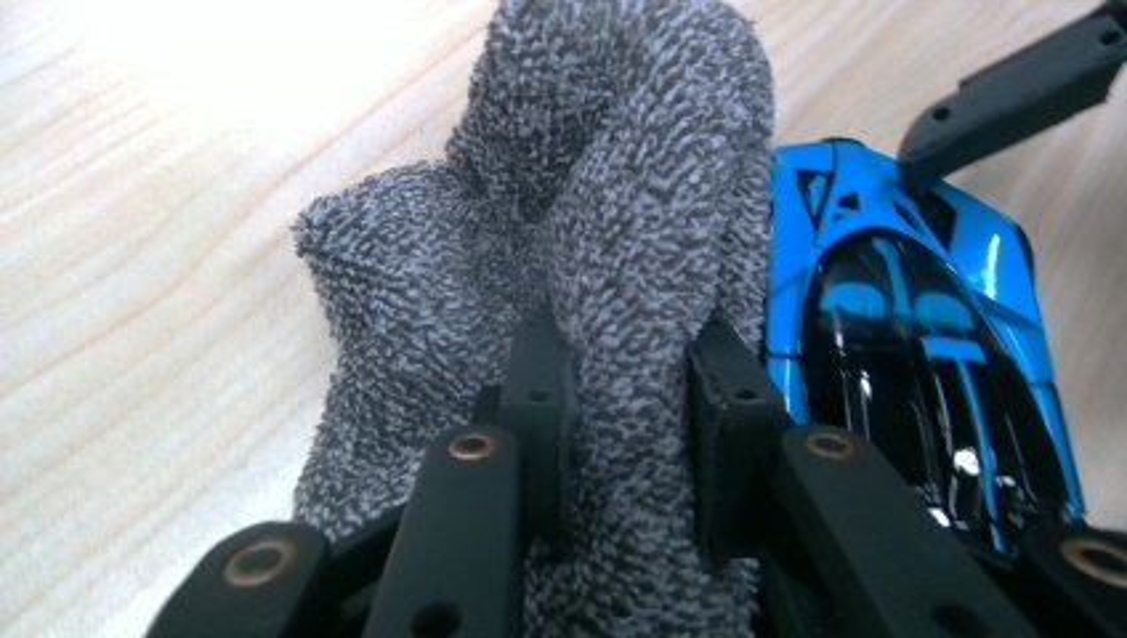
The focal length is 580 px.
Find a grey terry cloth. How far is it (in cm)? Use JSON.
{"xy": [572, 240], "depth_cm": 8.6}
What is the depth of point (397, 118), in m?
0.145
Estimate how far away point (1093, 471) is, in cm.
13.3
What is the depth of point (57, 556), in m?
0.102
